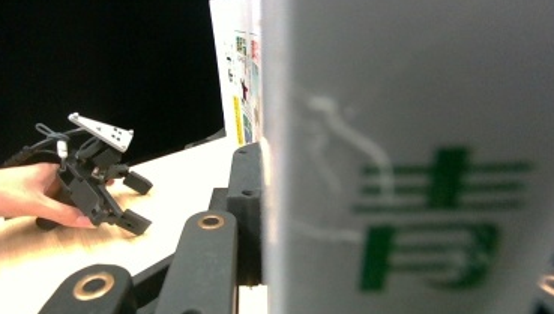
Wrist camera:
The direct distance between the surface at x=104, y=283 and the surface at x=219, y=283 works out to one inch.
When the surface at x=63, y=57 and the surface at x=204, y=80 are compared by distance to the camera, the closer is the surface at x=63, y=57.
From the lens, the surface at x=197, y=38 is about fifty-eight inches away.
The surface at x=21, y=81 appears at a camera distance of forty-three inches.
Between the surface at x=219, y=283 and the surface at x=15, y=24, the one more in the foreground is the surface at x=219, y=283.
